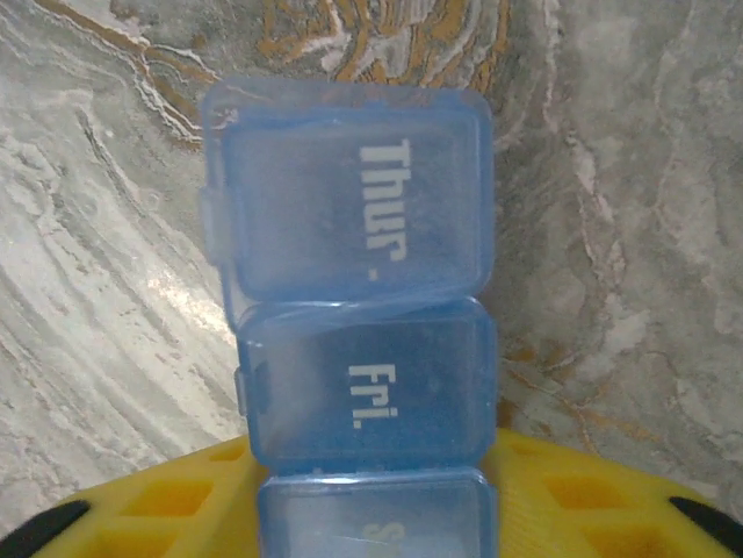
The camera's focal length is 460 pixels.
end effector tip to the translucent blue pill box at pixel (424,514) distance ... 2.0cm
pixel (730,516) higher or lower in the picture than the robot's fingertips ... lower
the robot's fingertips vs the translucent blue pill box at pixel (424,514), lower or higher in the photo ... higher
